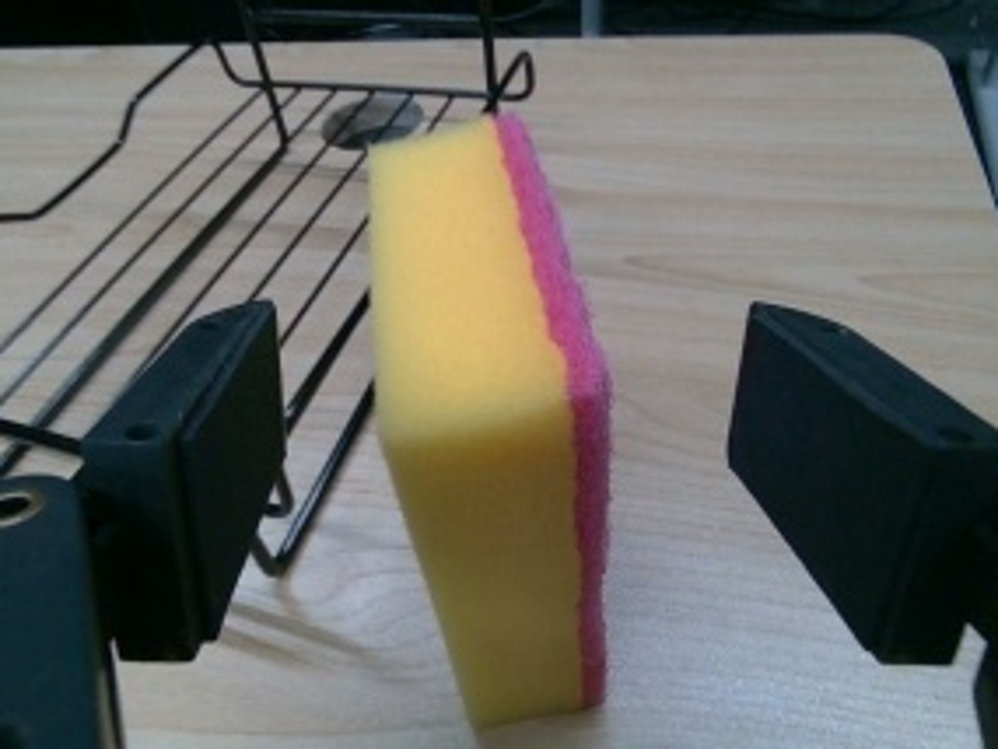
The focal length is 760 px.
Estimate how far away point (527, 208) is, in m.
0.119
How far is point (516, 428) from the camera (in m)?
0.093
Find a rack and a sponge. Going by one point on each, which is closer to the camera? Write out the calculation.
Rack: pixel (222, 194), depth: about 34.1 cm
Sponge: pixel (491, 369), depth: about 9.6 cm
Compare the depths: 9.6 < 34.1
Closer: sponge
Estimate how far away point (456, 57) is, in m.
0.400
